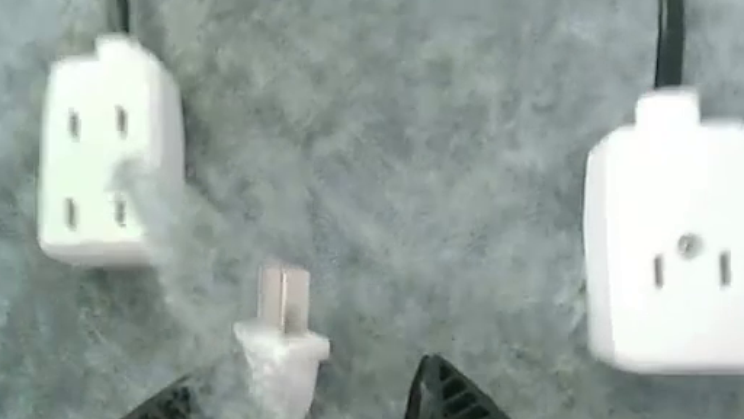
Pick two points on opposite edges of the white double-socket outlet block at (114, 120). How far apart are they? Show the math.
Actual span ≈ 5.8 cm
Edge pixels: (105, 265), (120, 36)
Span in pixels = √((120 − 105)² + (265 − 36)²) = 229 px
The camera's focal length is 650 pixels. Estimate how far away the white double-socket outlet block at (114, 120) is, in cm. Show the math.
Depth = focal length × actual span / span in pixels = 650 × 5.8 / 229 = 16.5 cm
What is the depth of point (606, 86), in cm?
15.3
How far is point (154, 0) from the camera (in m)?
0.180
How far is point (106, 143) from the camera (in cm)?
15.3
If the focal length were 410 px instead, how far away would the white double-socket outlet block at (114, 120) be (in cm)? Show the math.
Depth = focal length × actual span / span in pixels = 410 × 5.8 / 229 = 10.4 cm
